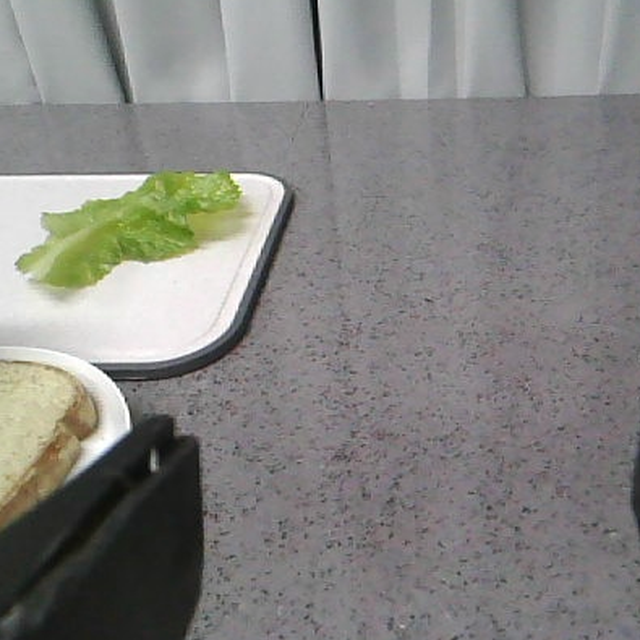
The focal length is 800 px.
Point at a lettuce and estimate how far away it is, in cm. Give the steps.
Location: (140, 226)
Edges: (16, 264), (240, 190)
Size in the image = sqrt((240 - 16)^2 + (264 - 190)^2) = 236 px
Physical size: about 14.8 cm
Distance = focal length * physical size / size in the image = 800 * 14.8 / 236 = 50.2 cm
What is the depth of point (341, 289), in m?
0.493
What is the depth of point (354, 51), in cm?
77.3
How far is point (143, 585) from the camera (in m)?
0.096
